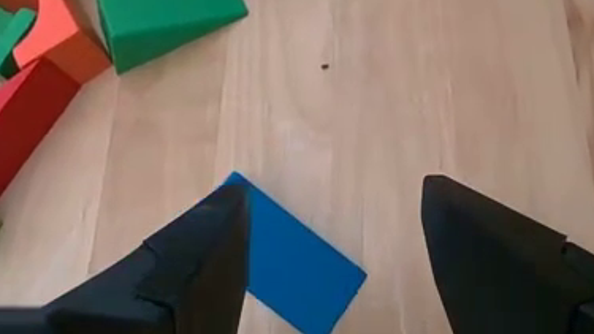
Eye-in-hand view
**Should a planner that only sees the left half of the picture be able to grasp the green block located at <160, 11>?**
yes

**If one person said the green block located at <160, 11> is left of the blue block located at <304, 280> and another said the blue block located at <304, 280> is left of the green block located at <160, 11>, which claim would be wrong, the second claim or the first claim?**
the second claim

